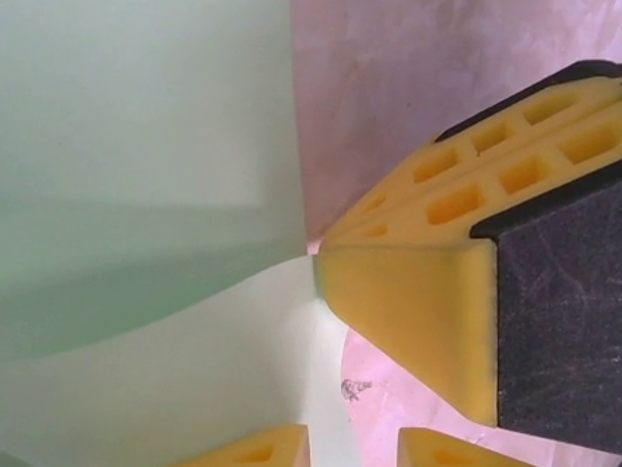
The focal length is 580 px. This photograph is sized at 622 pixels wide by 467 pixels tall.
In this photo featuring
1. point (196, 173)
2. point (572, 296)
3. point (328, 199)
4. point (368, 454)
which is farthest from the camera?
point (368, 454)

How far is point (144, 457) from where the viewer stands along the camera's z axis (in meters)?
0.097

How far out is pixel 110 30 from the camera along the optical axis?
3.64 inches

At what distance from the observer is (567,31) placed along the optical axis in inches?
8.10

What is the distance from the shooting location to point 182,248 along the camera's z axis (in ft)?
0.353

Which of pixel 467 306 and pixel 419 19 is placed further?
pixel 419 19

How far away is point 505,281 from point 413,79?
8.2 centimetres

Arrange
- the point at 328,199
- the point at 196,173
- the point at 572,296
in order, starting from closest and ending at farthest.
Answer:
the point at 572,296 → the point at 196,173 → the point at 328,199

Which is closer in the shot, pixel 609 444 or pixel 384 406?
pixel 609 444

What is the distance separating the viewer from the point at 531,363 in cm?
8.4

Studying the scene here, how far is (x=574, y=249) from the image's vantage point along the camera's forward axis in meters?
0.077

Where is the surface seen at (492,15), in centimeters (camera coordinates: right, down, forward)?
(5.4, -6.5, 16.9)

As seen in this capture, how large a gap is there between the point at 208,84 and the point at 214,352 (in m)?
0.050

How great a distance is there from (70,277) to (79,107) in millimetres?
27

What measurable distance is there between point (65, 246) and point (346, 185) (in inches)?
2.55

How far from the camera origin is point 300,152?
0.124m

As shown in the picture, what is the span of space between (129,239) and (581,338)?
0.244ft

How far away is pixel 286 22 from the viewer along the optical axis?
0.381 feet

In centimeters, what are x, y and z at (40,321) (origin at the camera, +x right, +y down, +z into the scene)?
(-4.2, 1.4, 9.2)

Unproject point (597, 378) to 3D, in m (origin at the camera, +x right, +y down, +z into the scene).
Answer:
(0.044, 0.022, 0.084)

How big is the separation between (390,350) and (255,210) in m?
0.039

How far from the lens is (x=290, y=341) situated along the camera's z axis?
0.124 meters

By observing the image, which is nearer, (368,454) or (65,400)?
(65,400)
